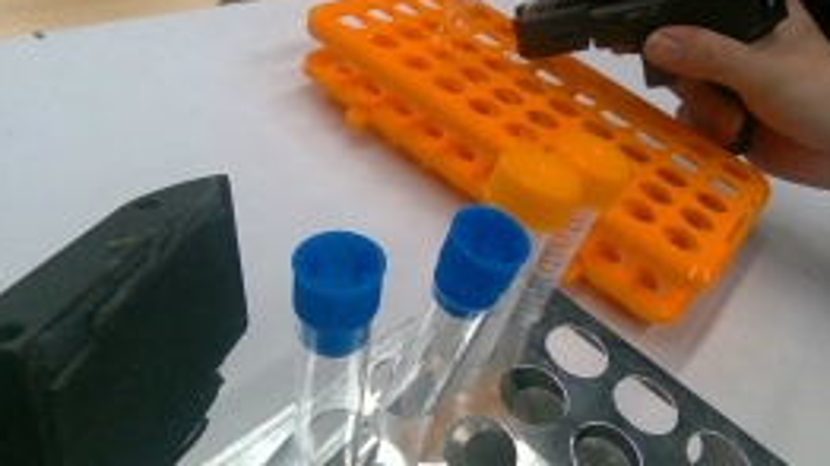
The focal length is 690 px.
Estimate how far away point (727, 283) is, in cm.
37.2
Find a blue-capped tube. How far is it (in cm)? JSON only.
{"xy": [337, 258], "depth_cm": 12.4}
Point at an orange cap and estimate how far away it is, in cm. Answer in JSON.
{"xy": [533, 188], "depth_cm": 15.3}
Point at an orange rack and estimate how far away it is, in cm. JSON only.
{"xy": [435, 84], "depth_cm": 33.8}
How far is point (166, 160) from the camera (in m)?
0.308
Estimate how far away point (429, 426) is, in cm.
16.2
